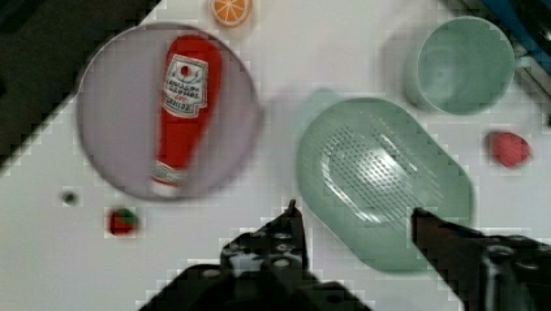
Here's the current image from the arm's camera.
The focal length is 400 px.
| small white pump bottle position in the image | no small white pump bottle visible |
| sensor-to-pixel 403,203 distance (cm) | 55.5 |
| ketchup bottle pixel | 181,112 |
